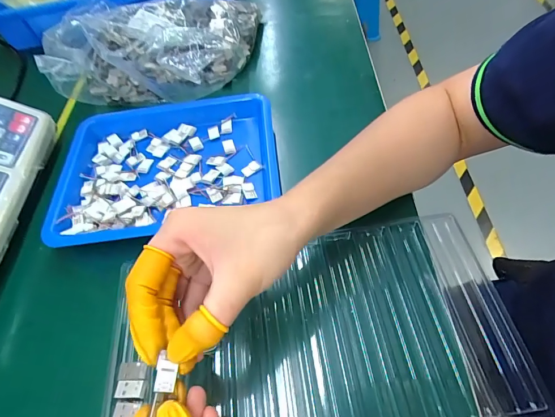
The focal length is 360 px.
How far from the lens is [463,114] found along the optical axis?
0.327m

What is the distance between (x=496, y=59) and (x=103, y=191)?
366 mm

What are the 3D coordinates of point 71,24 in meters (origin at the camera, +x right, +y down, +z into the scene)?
(-0.191, -0.170, 0.334)

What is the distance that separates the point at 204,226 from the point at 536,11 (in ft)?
8.697

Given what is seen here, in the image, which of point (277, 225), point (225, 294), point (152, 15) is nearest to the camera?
point (225, 294)

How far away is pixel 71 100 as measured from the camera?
0.430 meters

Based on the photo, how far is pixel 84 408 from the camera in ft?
0.938

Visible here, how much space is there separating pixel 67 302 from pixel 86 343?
0.045 meters

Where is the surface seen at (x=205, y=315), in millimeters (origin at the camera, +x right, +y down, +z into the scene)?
(-37, 55, 188)

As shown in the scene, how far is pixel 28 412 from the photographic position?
285 mm

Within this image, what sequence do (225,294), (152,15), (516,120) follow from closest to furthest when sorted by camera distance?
1. (225,294)
2. (516,120)
3. (152,15)

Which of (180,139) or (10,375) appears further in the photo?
(180,139)

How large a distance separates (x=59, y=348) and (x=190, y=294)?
0.534 feet

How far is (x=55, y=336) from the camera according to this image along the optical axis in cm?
31.8

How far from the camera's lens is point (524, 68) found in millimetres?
247

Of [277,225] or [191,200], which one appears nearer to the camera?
[277,225]

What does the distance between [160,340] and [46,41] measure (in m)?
0.327

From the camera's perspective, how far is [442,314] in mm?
275

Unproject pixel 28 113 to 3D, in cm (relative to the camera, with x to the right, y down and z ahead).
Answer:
(-27.5, -10.5, 39.9)

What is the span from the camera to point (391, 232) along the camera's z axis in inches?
12.24

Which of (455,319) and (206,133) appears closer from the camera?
(455,319)

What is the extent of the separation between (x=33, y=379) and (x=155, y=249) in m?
0.206

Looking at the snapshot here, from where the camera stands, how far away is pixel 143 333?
0.192m
